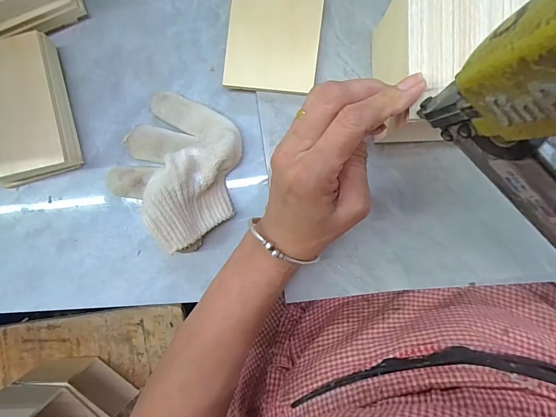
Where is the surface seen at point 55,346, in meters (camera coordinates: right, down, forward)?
(-0.373, 0.231, 0.550)

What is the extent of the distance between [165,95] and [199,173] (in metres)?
0.080

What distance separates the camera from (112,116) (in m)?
0.298

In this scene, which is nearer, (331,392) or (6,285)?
(331,392)

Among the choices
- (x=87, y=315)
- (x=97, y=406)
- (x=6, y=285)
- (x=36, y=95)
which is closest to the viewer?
(x=36, y=95)

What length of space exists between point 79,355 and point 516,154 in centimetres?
64.4

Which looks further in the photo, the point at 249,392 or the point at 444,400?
the point at 249,392

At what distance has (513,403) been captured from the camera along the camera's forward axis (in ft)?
0.765

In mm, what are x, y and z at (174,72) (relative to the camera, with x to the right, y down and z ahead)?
(-92, -119, 296)

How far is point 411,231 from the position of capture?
289 mm

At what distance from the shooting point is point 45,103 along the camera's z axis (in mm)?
262

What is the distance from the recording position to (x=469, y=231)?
289mm

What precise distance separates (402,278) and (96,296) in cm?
26.8

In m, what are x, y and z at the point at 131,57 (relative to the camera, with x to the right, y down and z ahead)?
(-0.130, -0.133, 0.296)

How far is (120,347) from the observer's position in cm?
55.3

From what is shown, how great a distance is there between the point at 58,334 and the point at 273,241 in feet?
1.691

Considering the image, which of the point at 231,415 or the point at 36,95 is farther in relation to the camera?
the point at 231,415

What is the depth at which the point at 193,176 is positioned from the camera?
0.876 feet

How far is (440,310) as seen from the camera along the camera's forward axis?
1.009 ft

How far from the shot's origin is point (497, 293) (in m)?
0.326

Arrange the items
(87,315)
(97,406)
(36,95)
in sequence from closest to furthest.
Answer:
(36,95) < (97,406) < (87,315)

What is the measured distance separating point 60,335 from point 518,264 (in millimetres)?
634

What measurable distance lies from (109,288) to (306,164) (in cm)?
22.4
